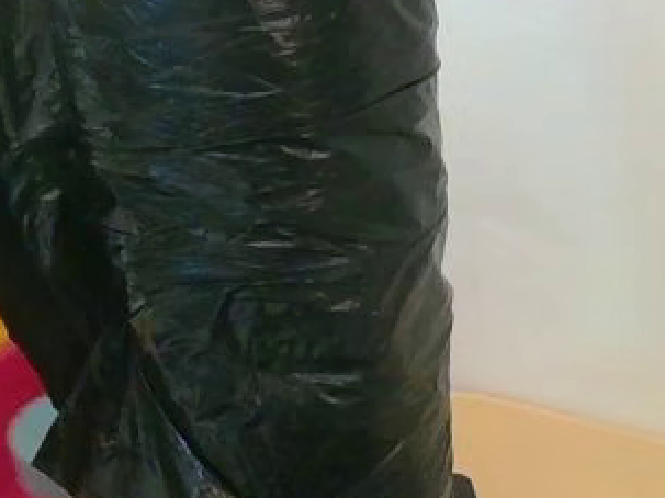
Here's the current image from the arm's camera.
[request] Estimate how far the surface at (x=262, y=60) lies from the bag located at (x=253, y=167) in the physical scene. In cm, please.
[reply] 1.1 cm
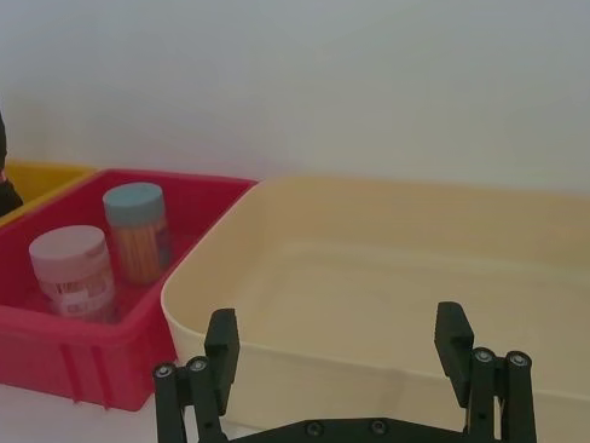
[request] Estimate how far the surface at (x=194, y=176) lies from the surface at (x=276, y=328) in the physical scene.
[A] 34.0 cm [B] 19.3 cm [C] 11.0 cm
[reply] [B] 19.3 cm
